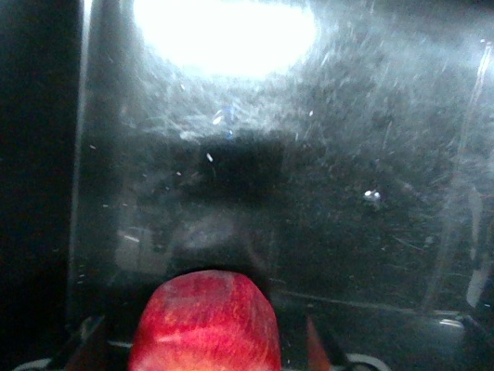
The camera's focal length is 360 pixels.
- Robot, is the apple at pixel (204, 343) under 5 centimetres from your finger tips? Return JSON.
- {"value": true}
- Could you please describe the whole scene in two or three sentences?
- A red, rounded object that looks like an apple sits at the bottom of the view, between what seem to be the tips of a gripper. Behind it is a dark, shiny, scratched surface with a bright light reflected near the top.
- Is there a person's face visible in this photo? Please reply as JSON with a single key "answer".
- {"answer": "no"}
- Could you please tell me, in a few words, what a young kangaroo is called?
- A joey
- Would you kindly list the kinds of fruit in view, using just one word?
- Apple
